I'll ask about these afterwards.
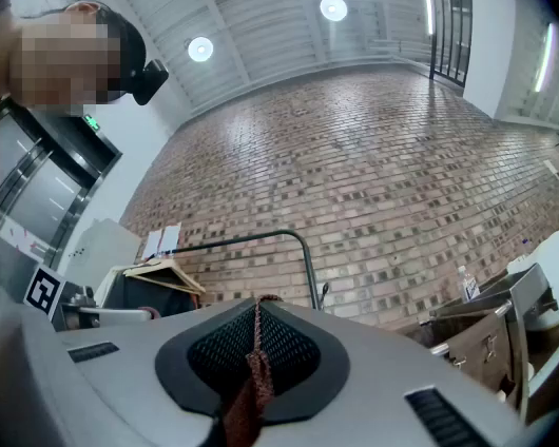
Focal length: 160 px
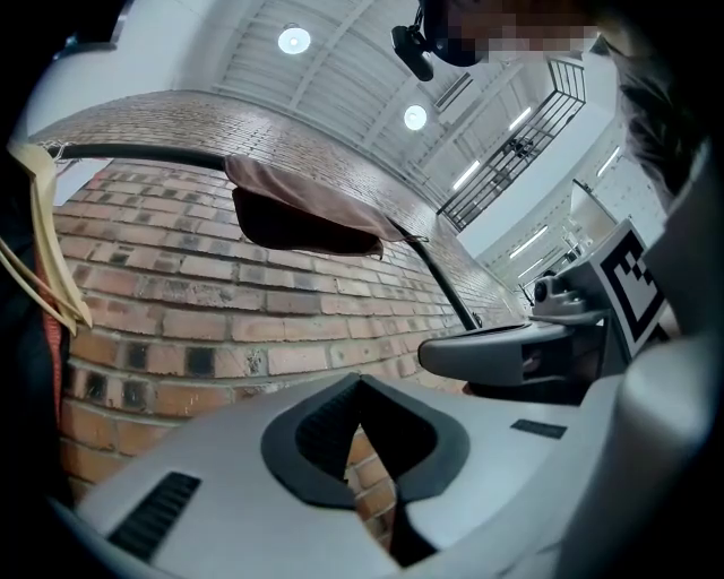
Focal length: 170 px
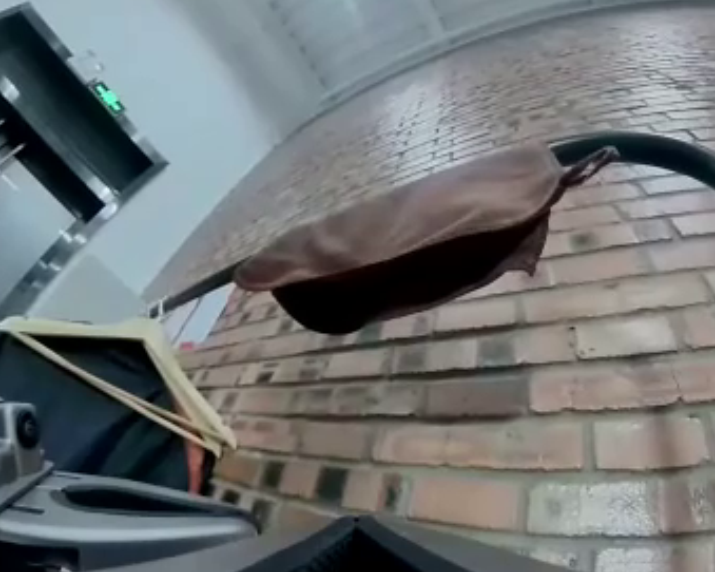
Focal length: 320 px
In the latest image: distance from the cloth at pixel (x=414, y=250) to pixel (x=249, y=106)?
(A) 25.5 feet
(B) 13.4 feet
(B) 13.4 feet
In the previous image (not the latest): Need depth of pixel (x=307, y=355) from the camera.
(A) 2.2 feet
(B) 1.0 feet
(B) 1.0 feet
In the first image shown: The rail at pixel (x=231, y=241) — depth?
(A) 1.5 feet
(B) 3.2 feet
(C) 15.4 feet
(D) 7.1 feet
(B) 3.2 feet
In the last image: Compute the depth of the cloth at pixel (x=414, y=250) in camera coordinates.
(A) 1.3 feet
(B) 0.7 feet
(B) 0.7 feet
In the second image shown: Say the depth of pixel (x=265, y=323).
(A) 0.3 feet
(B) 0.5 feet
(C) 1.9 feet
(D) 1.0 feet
(D) 1.0 feet
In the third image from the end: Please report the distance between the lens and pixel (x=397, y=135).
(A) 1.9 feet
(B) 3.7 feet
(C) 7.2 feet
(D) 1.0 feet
(B) 3.7 feet
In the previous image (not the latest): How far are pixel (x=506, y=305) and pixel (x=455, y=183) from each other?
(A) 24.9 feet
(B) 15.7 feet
(B) 15.7 feet
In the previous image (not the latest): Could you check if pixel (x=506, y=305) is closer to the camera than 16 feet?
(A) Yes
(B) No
(A) Yes
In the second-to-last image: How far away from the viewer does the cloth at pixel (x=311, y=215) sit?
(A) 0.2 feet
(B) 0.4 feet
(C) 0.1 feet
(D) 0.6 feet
(D) 0.6 feet
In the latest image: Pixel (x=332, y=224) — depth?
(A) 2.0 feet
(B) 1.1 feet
(B) 1.1 feet
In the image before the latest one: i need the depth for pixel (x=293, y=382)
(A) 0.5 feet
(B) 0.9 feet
(B) 0.9 feet
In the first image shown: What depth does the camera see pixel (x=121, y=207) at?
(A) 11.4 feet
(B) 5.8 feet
(B) 5.8 feet
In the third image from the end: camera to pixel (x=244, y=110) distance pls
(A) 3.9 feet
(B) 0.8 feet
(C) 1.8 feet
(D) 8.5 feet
(D) 8.5 feet
